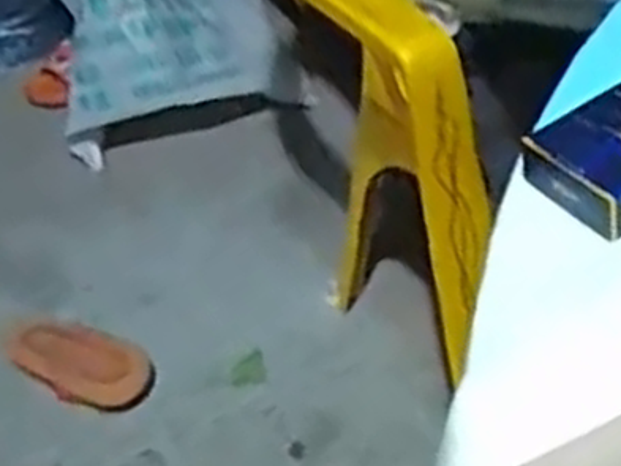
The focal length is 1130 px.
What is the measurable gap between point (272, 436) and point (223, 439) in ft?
0.207

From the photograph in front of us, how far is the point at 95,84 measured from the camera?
6.292ft

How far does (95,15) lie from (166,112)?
0.228 metres

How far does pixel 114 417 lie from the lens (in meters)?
1.539

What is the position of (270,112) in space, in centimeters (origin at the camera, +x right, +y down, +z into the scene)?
(-6.2, -20.9, 206.2)

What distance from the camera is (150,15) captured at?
1926 mm

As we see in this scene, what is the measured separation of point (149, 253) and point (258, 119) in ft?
1.311

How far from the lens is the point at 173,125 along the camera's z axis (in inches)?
78.47

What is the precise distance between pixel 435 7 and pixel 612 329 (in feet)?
2.365

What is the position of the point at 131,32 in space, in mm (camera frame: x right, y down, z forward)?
(-269, -312, 1897)

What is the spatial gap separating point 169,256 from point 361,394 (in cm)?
37.9

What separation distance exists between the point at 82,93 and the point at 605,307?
1589 mm

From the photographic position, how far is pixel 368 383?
154.0cm

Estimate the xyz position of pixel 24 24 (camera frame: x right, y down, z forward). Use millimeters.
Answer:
(-523, -389, 2322)

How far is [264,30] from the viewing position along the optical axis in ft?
6.897

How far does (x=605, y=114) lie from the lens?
46.4cm

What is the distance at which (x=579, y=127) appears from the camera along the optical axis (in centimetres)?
46.0

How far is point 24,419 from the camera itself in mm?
1573
